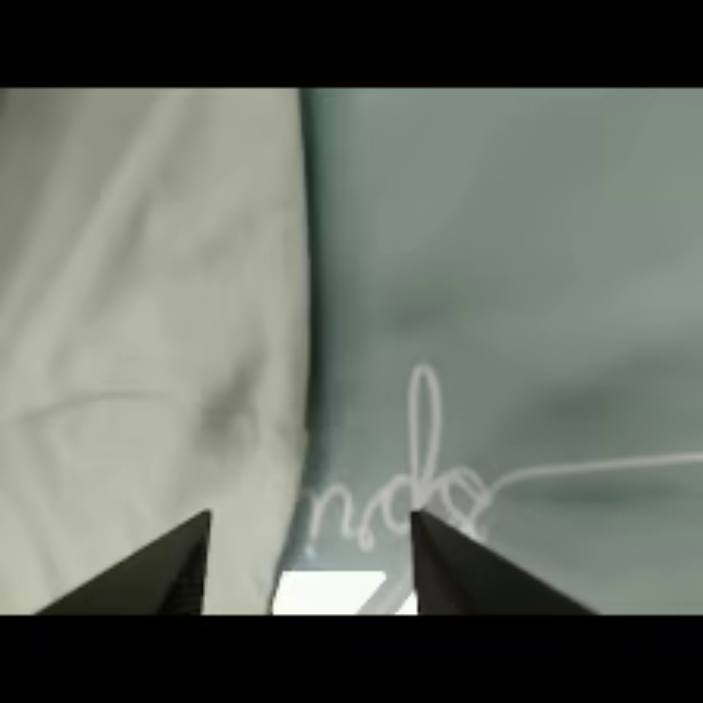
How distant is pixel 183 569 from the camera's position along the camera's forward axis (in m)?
0.16

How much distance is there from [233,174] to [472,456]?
8.5 centimetres

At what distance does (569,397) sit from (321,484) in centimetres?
7.2

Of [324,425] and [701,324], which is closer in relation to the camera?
[701,324]

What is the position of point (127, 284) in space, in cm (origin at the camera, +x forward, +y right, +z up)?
(20.2, -5.0, 3.0)

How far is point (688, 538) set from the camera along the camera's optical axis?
0.14 m

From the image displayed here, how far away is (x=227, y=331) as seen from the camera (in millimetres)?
188

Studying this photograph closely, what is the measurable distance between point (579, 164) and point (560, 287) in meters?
0.02

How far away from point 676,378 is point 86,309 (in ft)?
0.52

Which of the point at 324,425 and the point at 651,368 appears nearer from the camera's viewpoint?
the point at 651,368

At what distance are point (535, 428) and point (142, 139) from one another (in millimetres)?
117

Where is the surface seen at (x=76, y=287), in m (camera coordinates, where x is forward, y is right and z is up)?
(0.213, -0.068, 0.031)

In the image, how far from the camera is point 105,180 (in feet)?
0.63

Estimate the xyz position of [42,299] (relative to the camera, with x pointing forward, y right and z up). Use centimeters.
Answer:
(22.5, -8.2, 2.8)

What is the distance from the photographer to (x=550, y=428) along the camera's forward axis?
0.481 ft

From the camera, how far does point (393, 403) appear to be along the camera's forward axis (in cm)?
16.7

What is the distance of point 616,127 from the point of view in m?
0.12

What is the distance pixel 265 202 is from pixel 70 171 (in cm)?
6.6

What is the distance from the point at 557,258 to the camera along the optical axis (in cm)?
13.4

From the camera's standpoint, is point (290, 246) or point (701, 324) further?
point (290, 246)

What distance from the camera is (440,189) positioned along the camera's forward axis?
0.14 meters
